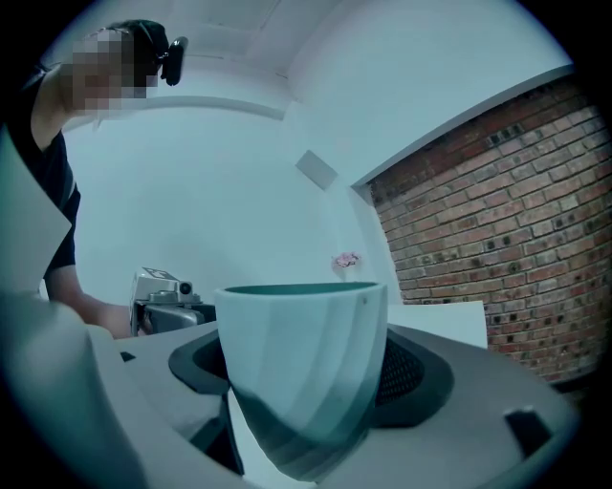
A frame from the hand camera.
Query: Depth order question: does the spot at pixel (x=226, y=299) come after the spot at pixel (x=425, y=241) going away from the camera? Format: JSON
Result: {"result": false}
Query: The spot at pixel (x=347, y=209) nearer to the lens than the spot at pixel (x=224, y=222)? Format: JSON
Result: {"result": false}
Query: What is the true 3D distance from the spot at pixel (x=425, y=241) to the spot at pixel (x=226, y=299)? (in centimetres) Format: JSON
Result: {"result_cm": 79.9}
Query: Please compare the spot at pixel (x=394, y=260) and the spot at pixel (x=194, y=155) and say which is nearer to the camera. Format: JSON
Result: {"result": "spot at pixel (x=194, y=155)"}
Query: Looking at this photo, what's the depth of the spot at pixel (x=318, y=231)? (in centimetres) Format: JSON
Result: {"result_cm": 74.3}
